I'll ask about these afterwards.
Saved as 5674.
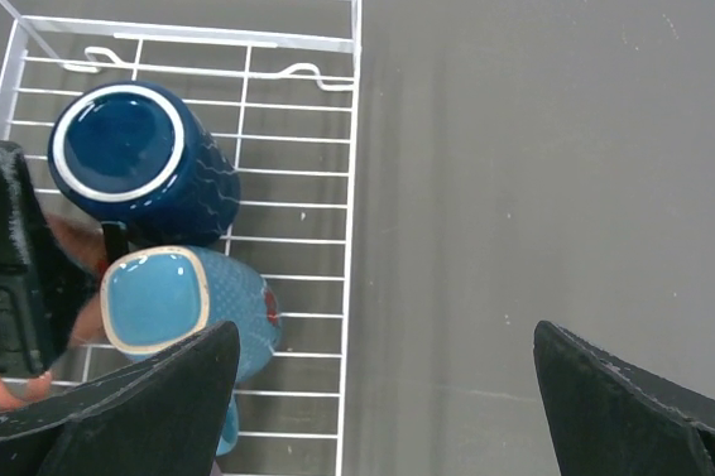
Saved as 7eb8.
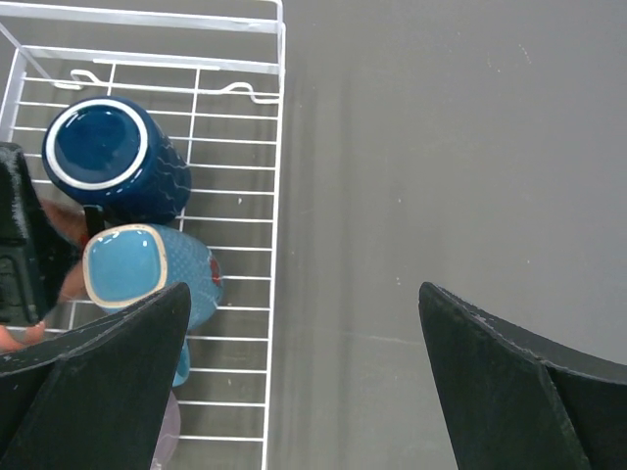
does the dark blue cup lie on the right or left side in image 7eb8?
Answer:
left
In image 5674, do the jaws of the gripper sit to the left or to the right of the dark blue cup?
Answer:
right
